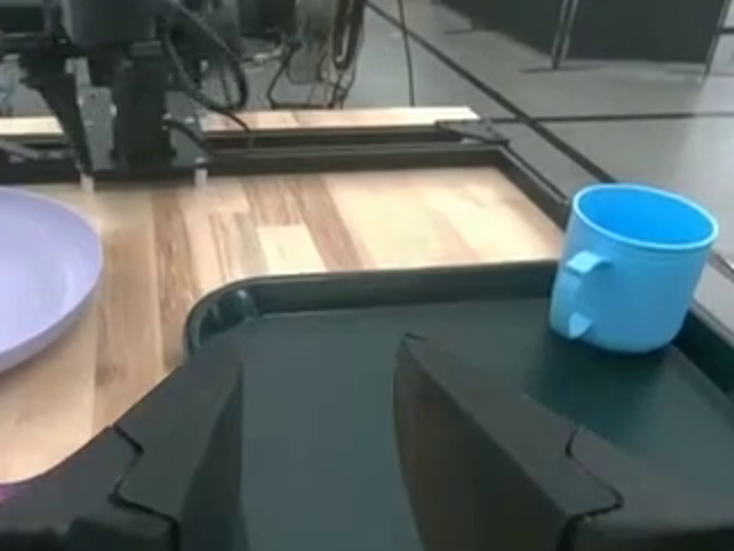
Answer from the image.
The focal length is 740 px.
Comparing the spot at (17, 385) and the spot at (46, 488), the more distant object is the spot at (17, 385).
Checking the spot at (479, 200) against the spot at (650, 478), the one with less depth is the spot at (650, 478).
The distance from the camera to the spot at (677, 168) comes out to 122.6 in.
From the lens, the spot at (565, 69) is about 158.4 in away.
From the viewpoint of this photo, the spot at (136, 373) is 17.9 in away.
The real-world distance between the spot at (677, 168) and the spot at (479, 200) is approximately 104.2 in.
